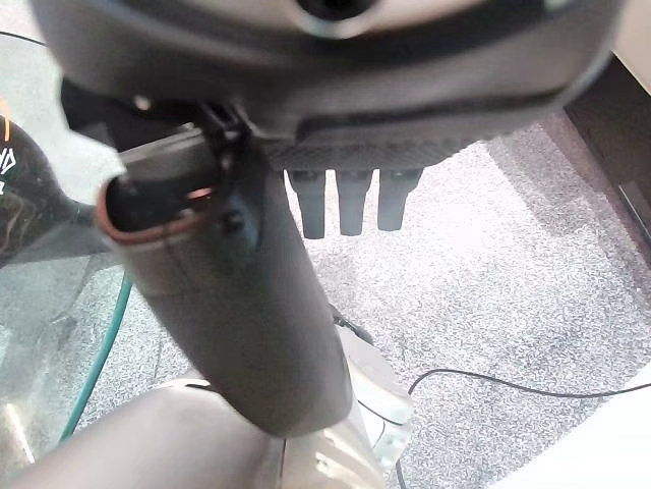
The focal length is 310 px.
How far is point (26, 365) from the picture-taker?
588 millimetres

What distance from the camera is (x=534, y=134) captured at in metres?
0.62

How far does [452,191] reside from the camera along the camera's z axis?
608 millimetres

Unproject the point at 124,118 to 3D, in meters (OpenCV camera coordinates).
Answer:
(-0.037, -0.025, 0.056)

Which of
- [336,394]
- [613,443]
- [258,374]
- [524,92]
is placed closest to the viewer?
[524,92]

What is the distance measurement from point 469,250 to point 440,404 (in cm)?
28.7

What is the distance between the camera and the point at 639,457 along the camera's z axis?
520 millimetres

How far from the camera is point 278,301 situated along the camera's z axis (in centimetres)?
8.1

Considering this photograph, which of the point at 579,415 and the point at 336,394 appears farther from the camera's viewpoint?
the point at 579,415

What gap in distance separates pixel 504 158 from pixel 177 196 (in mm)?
699

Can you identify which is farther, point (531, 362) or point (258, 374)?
point (531, 362)

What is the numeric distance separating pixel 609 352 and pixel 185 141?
75.0 centimetres

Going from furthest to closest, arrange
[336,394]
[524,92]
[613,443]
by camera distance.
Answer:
[613,443] → [336,394] → [524,92]

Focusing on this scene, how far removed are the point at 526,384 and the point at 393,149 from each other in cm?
64.1

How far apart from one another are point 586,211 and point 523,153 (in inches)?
6.37

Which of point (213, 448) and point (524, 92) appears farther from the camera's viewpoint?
point (213, 448)

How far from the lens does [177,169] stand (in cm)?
6.1

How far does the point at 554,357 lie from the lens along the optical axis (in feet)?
1.80

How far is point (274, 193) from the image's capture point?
7.1 cm

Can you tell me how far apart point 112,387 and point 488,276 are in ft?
2.44

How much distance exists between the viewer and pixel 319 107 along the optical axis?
0.05 m

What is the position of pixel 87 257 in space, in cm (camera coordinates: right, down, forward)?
(-47.5, 0.6, 61.3)

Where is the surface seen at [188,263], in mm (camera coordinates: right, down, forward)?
(-29, 2, 64)
